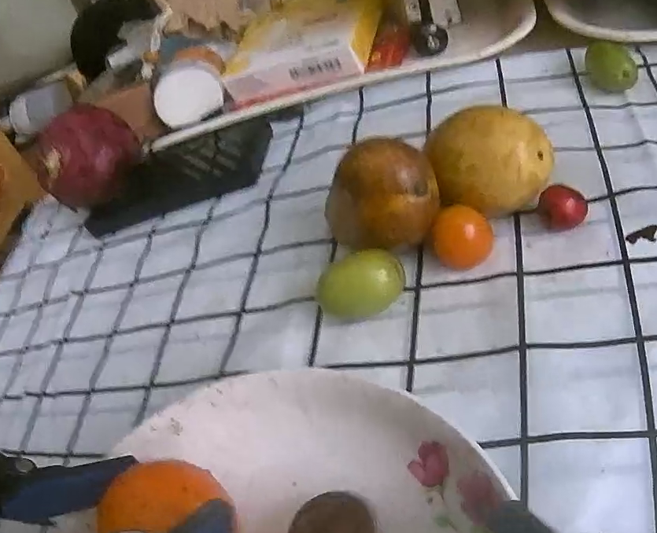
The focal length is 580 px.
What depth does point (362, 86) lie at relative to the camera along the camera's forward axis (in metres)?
0.396

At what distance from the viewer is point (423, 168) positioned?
0.243m

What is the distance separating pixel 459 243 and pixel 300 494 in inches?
4.82

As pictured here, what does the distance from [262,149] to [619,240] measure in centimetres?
23.9

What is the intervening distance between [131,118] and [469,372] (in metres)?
0.346

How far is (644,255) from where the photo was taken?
0.737 ft

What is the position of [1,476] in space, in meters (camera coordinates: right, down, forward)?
(-0.114, 0.067, 0.171)

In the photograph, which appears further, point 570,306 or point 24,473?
point 570,306

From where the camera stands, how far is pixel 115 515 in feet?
0.582

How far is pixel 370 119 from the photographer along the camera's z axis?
0.368 m

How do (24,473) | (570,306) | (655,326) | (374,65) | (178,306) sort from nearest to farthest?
(24,473), (655,326), (570,306), (178,306), (374,65)

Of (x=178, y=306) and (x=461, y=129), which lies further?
(x=178, y=306)

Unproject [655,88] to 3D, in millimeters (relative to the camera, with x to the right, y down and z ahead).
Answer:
(184, -111, 294)

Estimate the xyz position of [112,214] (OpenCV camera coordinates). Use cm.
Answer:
(-15.5, -4.2, 40.8)

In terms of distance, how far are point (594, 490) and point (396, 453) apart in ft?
0.229

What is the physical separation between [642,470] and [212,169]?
31.6cm

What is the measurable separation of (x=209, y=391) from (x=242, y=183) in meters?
0.180

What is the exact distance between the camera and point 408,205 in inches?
9.48

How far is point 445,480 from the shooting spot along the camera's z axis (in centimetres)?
17.9

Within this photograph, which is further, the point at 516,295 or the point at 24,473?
the point at 516,295

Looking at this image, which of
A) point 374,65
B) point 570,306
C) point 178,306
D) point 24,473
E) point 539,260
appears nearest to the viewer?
point 24,473

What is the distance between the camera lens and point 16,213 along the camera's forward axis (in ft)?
2.798

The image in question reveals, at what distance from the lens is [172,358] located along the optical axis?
29.9 cm
